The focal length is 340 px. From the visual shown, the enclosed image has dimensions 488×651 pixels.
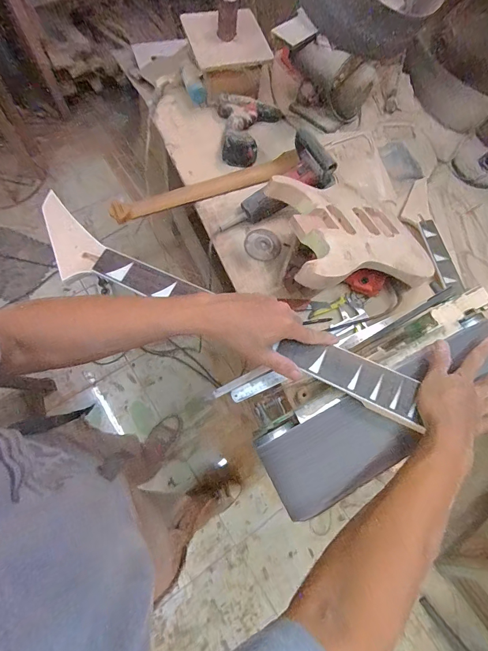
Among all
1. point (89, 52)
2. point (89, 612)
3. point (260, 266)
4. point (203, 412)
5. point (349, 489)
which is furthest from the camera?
point (89, 52)

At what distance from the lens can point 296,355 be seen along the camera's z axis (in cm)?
46.1

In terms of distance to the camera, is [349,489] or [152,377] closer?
[349,489]

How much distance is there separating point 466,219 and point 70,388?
147.6 centimetres

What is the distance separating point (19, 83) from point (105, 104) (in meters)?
0.388

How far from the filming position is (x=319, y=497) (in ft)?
1.397

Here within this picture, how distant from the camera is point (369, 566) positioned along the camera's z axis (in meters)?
0.295

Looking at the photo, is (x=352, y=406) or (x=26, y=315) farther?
(x=352, y=406)

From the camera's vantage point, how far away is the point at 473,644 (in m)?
1.150

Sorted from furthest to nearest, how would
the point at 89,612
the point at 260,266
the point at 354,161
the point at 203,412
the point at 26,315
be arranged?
the point at 203,412
the point at 354,161
the point at 260,266
the point at 26,315
the point at 89,612

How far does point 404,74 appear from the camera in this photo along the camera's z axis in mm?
1007

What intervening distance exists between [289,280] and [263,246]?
4.79 inches

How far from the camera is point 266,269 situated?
82.4 centimetres

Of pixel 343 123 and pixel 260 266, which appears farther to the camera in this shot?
pixel 343 123

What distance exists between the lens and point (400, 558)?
298mm

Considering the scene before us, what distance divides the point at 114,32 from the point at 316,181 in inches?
62.82

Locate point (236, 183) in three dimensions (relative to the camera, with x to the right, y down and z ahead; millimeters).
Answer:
(-20, -369, 896)

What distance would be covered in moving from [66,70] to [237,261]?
1544mm

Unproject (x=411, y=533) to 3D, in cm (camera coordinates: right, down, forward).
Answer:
(15.3, 19.0, 31.4)

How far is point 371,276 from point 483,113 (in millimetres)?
720

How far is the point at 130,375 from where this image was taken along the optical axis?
55.88 inches

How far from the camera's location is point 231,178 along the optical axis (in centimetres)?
90.1

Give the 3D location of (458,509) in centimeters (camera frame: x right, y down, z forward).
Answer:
(90.0, 77.4, 144.4)
